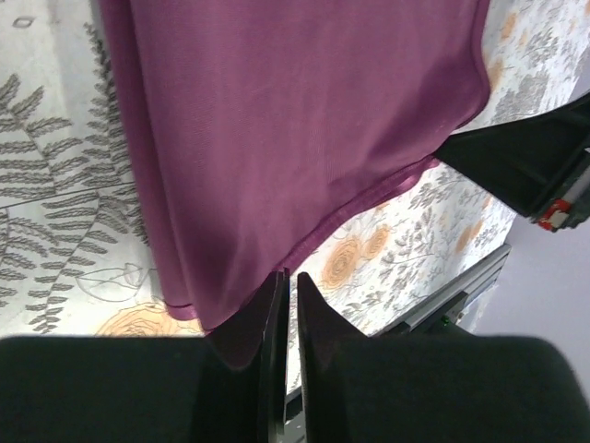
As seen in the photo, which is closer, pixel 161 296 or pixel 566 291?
pixel 161 296

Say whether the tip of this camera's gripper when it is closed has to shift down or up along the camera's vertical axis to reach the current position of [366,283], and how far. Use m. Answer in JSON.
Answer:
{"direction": "down", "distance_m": 0.029}

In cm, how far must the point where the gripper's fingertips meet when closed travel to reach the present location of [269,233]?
4.3

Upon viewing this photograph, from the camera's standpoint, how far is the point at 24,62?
100mm

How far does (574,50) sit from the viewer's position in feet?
1.563

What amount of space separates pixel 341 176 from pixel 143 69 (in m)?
0.125

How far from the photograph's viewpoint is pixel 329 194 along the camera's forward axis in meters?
0.216

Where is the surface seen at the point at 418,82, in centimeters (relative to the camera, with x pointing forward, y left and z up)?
(23.6, -7.3, 8.3)

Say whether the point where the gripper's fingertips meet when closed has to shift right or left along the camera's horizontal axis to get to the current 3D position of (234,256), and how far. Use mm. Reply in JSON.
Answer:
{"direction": "left", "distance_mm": 23}

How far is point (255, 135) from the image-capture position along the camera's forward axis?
0.161 m

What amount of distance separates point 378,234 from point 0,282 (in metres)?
0.233

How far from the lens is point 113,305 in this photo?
15.1 centimetres

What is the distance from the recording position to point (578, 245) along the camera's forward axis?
65.8cm

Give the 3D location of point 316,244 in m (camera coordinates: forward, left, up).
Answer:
(0.216, -0.012, -0.012)

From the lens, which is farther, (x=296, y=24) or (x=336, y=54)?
(x=336, y=54)

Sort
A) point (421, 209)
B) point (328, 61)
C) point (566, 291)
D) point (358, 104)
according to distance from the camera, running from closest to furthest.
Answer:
point (328, 61) < point (358, 104) < point (421, 209) < point (566, 291)

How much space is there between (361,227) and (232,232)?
0.428 ft

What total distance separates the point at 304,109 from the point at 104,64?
0.088 m

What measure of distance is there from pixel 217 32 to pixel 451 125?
0.177 m

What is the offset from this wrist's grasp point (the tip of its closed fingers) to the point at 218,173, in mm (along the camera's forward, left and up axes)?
(-2, 27, 38)

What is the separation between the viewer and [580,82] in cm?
60.6

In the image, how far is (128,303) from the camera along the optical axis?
0.156 m

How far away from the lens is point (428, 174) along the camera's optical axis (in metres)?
0.315

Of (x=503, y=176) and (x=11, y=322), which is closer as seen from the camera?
(x=11, y=322)

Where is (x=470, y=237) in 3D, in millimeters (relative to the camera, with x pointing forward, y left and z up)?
(490, -218, -20)

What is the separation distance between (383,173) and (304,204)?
0.220 feet

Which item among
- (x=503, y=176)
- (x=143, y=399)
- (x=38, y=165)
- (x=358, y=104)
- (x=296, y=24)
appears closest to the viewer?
(x=143, y=399)
